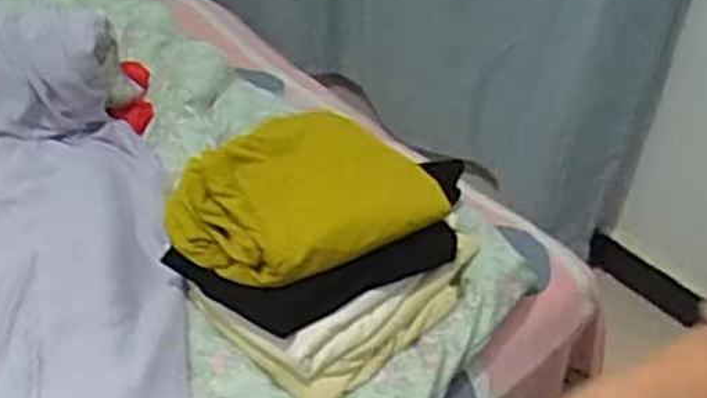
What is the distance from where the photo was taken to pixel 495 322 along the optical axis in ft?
3.615

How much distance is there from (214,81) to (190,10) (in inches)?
11.76

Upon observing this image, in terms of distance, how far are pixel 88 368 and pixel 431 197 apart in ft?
1.497

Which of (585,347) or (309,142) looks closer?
(309,142)

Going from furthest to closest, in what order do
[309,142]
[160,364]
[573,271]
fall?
[573,271]
[309,142]
[160,364]

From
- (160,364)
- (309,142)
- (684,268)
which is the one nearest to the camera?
(160,364)

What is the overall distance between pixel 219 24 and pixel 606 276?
97.5 cm

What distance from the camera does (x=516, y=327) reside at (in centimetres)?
116.5

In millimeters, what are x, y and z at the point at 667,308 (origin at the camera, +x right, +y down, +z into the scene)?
(667, 233, 1907)

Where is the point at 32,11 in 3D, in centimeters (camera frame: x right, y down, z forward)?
(-44.9, -26.2, 119.4)

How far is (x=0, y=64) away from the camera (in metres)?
1.180

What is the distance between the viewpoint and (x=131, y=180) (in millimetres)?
1216

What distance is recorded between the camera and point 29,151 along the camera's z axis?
3.940ft

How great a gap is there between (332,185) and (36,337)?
0.387 metres

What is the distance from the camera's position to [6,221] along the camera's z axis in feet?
3.620

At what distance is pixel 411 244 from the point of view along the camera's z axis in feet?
3.485

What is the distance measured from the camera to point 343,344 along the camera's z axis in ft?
3.346

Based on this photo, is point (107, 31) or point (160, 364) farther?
point (107, 31)

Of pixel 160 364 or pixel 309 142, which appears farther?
pixel 309 142

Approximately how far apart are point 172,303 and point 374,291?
0.249 meters

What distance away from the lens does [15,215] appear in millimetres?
1110

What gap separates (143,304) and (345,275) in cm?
24.9

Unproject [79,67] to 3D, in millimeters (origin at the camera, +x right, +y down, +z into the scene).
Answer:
(-383, -184, 1199)
